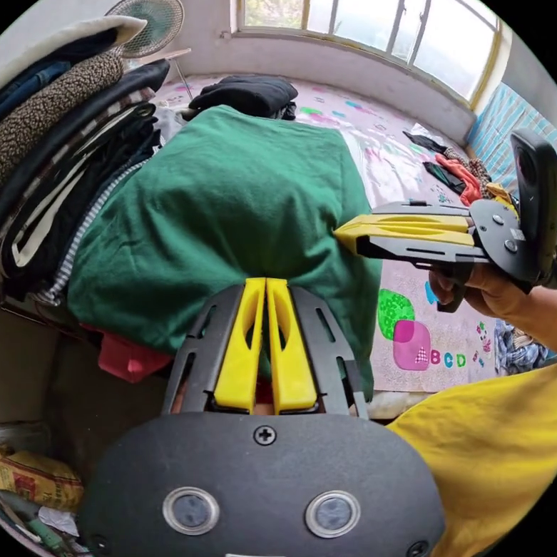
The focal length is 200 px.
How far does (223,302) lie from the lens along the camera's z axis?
0.324ft

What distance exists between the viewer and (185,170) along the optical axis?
19.4 centimetres

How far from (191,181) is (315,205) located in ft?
0.448

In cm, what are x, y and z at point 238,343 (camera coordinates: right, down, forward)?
(-1.6, 2.7, 8.0)

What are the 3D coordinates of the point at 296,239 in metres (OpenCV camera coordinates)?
(0.018, -0.038, 0.195)

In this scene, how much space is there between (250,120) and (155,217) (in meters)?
0.238

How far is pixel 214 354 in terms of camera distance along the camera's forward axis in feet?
0.240

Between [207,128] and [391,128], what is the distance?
53.65 inches

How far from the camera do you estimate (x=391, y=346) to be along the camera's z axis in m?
0.389

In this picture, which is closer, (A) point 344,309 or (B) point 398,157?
(A) point 344,309

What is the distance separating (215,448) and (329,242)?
19.9 centimetres

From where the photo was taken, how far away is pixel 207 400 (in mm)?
59

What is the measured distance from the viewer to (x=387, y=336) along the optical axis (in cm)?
39.5

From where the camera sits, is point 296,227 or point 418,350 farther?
point 418,350

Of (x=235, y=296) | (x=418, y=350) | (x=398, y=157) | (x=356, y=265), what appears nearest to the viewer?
(x=235, y=296)

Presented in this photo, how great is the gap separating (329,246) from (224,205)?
115 millimetres

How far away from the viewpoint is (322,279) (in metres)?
0.196

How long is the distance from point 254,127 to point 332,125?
86.1cm

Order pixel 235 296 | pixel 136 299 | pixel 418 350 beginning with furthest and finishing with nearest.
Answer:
pixel 418 350 > pixel 136 299 > pixel 235 296

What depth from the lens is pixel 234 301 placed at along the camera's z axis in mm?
100

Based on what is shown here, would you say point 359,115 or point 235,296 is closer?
point 235,296

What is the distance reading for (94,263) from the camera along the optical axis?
0.164 metres

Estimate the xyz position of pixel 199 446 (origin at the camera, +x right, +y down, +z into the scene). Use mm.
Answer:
(-20, 46, 40)
